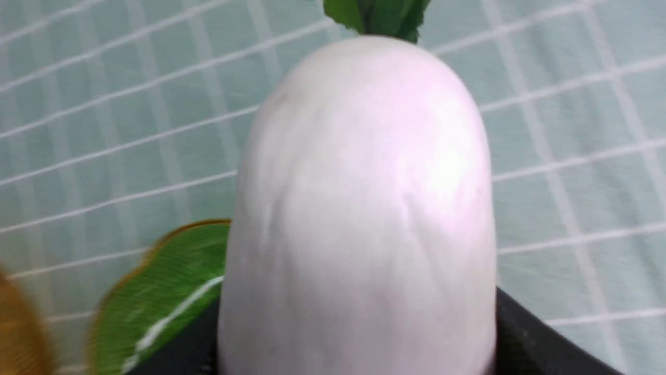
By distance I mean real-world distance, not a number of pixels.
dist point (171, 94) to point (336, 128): 32.1 centimetres
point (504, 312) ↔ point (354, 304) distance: 4.1 centimetres
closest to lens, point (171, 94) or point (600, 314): point (600, 314)
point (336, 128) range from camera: 7.8 centimetres
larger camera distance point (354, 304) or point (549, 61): point (549, 61)
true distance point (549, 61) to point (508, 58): 2.3 centimetres
